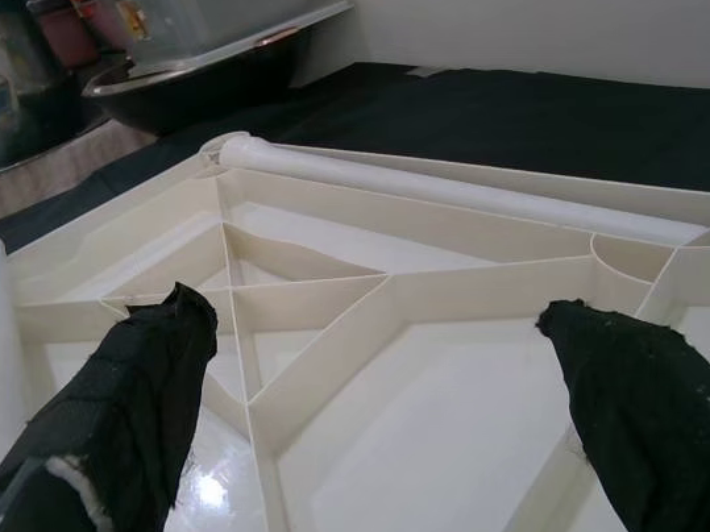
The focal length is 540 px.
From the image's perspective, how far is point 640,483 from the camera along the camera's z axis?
0.08m

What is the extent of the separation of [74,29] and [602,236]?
103.9 centimetres

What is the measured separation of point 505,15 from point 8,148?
82.4cm

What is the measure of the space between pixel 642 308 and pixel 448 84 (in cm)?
49.6

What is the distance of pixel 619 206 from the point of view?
0.30 meters

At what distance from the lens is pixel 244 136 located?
0.54 meters

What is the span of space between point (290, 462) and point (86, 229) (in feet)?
1.01

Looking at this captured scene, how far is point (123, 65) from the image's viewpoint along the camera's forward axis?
34.73 inches

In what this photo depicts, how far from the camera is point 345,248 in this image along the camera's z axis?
36.2 centimetres

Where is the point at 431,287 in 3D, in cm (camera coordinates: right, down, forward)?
(3.9, 1.1, 27.5)

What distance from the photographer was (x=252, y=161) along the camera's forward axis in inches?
19.17

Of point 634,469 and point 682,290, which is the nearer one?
point 634,469

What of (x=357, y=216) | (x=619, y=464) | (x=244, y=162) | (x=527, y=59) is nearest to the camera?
(x=619, y=464)

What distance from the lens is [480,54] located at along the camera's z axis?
0.66 m

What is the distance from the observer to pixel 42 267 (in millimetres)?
413

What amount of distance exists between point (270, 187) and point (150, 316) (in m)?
0.38

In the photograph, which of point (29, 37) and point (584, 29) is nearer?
point (584, 29)

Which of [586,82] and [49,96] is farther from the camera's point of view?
[49,96]

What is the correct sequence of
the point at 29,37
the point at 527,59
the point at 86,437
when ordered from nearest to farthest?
the point at 86,437, the point at 527,59, the point at 29,37

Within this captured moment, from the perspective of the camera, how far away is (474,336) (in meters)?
0.26

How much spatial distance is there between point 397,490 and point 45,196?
957mm

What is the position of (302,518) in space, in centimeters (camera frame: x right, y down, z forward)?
(-2.0, 9.3, 20.0)

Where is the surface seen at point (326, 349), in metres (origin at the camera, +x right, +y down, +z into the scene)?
(-0.014, 0.040, 0.257)
